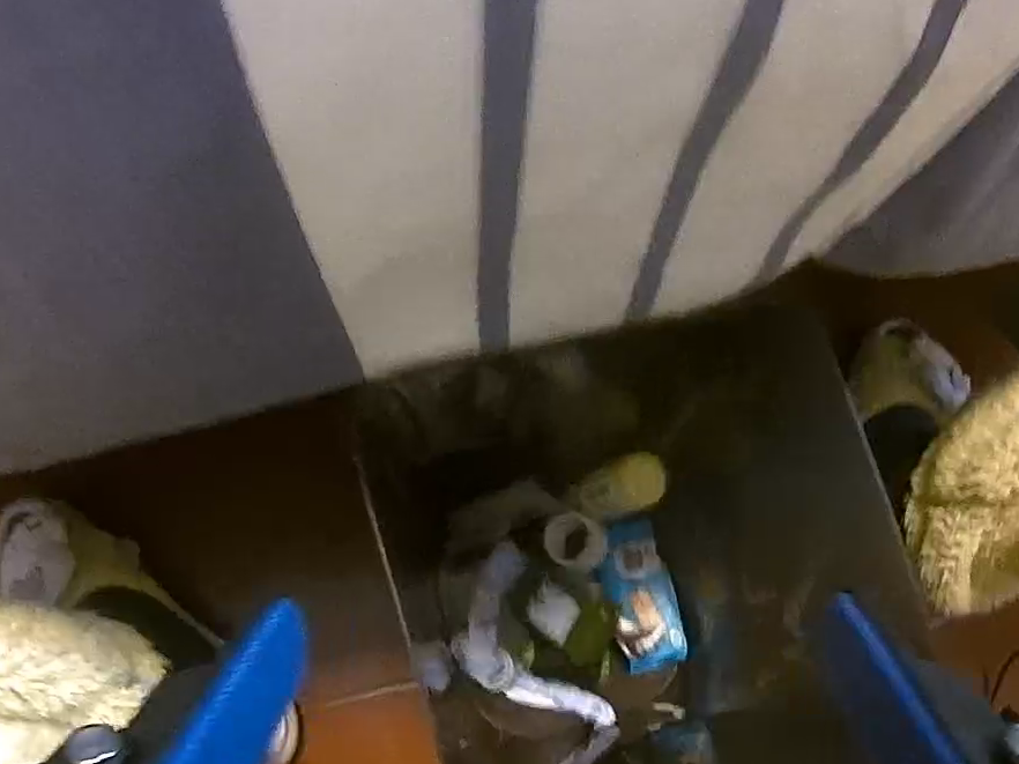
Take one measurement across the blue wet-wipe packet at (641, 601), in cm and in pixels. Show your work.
Real size: about 10.0 cm
Edges: (618, 520), (660, 668)
Size in pixels = sqrt((660 - 618)^2 + (668 - 520)^2) = 154 px
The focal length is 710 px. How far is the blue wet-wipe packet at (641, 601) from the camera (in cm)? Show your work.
Depth = focal length * real size / size in pixels = 710 * 10.0 / 154 = 46.1 cm
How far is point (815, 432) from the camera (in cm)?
28.8
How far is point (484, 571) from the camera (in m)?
0.427
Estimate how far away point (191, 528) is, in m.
0.407
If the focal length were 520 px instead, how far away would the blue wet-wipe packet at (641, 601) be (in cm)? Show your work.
Depth = focal length * real size / size in pixels = 520 * 10.0 / 154 = 33.8 cm
